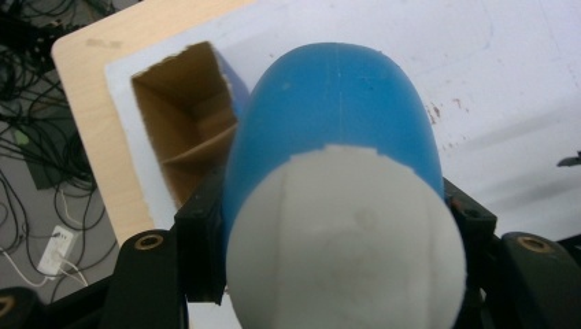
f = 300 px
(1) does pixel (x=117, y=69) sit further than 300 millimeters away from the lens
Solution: Yes.
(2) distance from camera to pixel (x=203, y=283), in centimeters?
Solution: 7.5 centimeters.
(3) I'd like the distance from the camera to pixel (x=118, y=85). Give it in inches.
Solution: 19.7 inches.
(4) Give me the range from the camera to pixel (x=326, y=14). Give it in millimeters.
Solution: 461 millimeters.
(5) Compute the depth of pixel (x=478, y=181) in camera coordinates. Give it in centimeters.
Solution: 44.1 centimeters.
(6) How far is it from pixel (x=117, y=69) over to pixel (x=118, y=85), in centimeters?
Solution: 2.8 centimeters.
